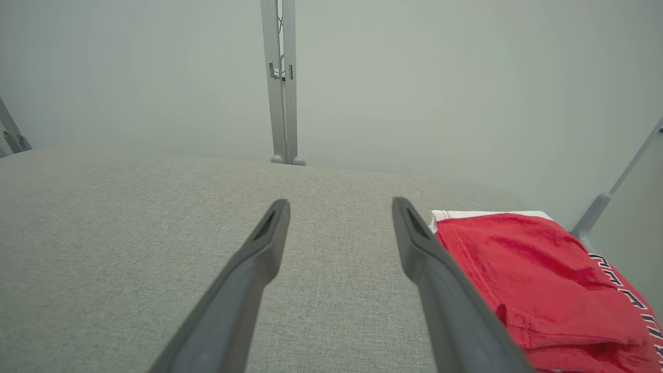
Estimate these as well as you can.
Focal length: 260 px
viewer distance to the spot at pixel column 310, row 184: 43.0 cm
proximity winner the spot at pixel column 178, row 172 vs the spot at pixel column 96, row 345: the spot at pixel column 96, row 345
more remote of the spot at pixel column 537, row 317 and the spot at pixel column 511, row 176: the spot at pixel column 511, row 176
depth at the spot at pixel column 563, row 160: 70.4 cm
the spot at pixel column 92, row 257 camera range: 27.4 cm
the spot at pixel column 96, row 345 distance from the spot at pixel column 511, row 176: 93.0 cm
